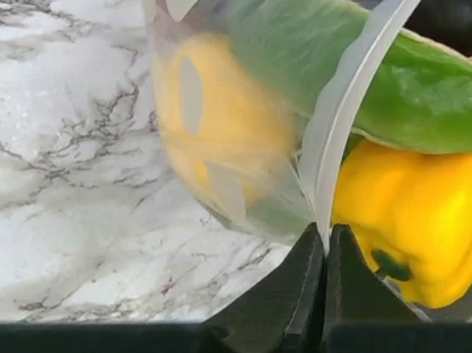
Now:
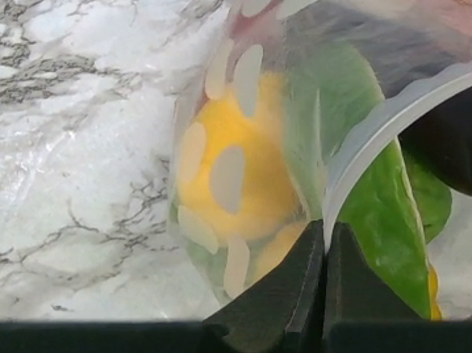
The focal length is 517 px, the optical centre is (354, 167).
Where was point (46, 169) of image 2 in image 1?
out of view
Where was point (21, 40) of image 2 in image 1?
out of view
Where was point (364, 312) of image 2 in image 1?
on the gripper
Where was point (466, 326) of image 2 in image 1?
on the gripper
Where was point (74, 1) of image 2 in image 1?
out of view
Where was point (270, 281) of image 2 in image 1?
on the gripper
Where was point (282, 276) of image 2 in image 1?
on the gripper
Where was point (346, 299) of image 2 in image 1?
on the gripper
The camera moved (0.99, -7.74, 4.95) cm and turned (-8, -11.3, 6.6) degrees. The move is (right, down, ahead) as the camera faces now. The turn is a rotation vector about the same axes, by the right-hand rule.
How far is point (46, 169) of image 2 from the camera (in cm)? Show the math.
Same point in image 1: out of view, so can't triangulate
Estimated depth: about 32.2 cm
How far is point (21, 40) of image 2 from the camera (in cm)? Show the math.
Same point in image 1: out of view, so can't triangulate
Estimated depth: about 31.2 cm
